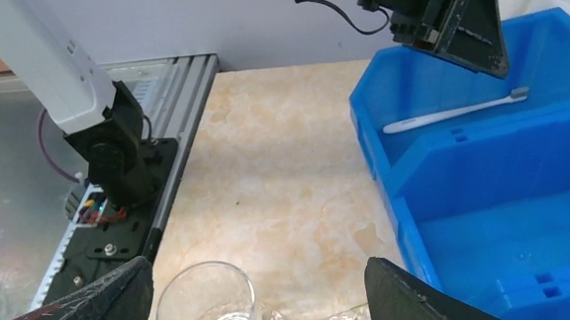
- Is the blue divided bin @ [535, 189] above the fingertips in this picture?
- Yes.
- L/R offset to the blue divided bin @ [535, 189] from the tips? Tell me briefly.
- 0.276 m right, roughly.
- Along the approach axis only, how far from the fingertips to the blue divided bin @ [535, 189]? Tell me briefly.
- Estimated 0.216 m.
